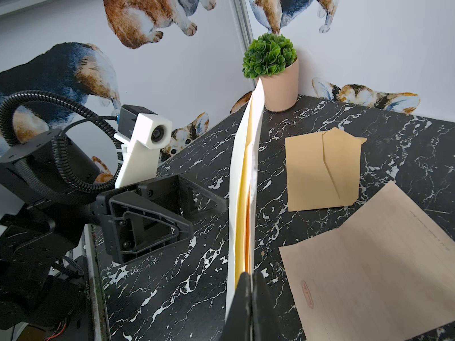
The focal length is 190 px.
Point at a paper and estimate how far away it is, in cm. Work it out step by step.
Location: (383, 280)
Endpoints: (295, 302), (452, 239)
Size in pixels = sqrt((452 - 295)**2 + (302 - 239)**2) = 169 px
Actual size ~ 22.7 cm
Depth = focal length * actual size / size in pixels = 190 * 22.7 / 169 = 25.5 cm
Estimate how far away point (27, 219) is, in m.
0.21
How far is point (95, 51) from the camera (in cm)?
47.4
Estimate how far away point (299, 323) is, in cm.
24.8
